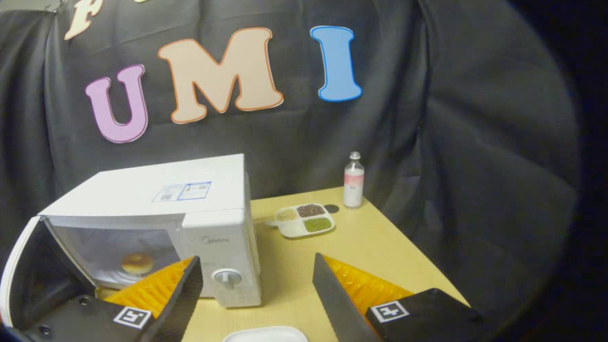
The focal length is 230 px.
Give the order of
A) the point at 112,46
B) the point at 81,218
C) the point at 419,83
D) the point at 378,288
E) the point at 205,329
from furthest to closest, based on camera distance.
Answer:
the point at 419,83 → the point at 112,46 → the point at 205,329 → the point at 81,218 → the point at 378,288

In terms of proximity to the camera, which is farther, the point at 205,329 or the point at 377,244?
the point at 377,244

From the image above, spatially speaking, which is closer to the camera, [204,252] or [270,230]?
[204,252]

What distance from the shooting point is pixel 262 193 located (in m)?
0.771

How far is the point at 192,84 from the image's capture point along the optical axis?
1.867ft

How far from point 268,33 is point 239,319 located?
0.837m

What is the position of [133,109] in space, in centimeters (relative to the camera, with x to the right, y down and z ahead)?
(-55.7, -24.2, 54.3)

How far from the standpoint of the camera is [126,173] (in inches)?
15.35

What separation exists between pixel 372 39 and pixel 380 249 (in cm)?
75.2

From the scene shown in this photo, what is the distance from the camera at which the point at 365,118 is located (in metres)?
0.741

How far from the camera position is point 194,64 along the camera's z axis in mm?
542

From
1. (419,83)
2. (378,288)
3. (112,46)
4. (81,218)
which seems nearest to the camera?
(378,288)

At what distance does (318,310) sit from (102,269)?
487mm

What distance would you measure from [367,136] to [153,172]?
687 millimetres

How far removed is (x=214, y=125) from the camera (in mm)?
641

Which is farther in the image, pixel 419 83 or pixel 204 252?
pixel 419 83

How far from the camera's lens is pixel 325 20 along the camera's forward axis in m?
0.572

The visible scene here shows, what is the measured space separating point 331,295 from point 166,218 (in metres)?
0.244

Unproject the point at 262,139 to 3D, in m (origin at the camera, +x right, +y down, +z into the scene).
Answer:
(-0.131, -0.116, 0.696)

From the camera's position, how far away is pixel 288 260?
0.470 m

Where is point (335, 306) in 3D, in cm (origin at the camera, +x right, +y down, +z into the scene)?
(2.2, 8.1, 9.6)

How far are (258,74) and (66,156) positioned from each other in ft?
2.964

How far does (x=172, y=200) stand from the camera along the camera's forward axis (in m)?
0.278
